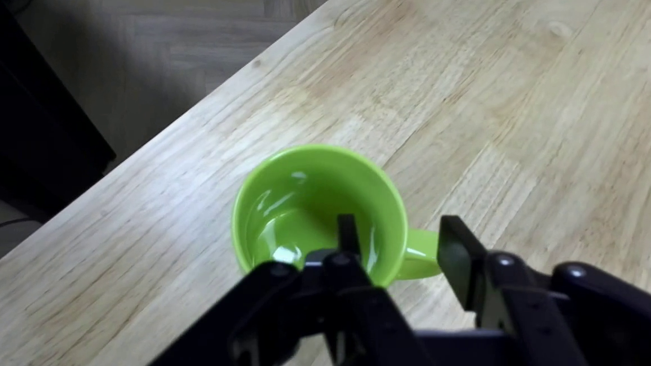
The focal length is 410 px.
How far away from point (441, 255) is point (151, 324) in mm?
187

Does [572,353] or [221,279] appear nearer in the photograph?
[572,353]

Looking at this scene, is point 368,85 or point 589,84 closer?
point 368,85

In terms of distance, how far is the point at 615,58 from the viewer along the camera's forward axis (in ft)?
1.332

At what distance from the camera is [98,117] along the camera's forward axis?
1.102m

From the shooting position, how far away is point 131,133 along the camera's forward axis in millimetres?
1094

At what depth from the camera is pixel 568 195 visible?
337 millimetres

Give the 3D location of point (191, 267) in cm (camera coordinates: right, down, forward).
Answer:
(-8.8, 5.6, 27.3)

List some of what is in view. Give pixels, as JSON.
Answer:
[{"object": "handle", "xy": [421, 253]}]

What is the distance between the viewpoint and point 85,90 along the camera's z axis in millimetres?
1132

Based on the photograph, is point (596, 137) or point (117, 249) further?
point (596, 137)

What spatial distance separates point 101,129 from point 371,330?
117.8 centimetres

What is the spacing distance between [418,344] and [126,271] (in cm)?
23.7

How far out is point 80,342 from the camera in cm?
24.7

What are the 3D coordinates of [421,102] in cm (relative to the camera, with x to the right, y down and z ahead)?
(8.1, -6.8, 35.1)

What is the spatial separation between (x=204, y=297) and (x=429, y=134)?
0.698 feet

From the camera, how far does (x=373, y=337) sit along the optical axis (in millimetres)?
86

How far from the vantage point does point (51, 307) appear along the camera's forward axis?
0.826 feet
